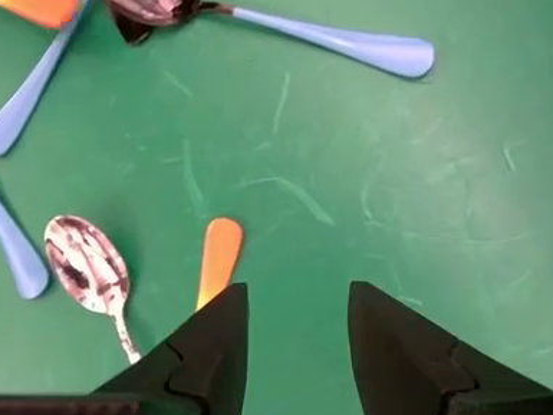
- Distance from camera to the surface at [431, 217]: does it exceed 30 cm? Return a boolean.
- false
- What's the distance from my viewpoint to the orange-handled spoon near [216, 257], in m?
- 0.223 m
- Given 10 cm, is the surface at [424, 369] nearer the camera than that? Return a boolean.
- true
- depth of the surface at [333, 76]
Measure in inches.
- 8.8 in
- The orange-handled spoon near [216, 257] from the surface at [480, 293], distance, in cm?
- 11.8 cm
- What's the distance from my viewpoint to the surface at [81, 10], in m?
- 0.255 m
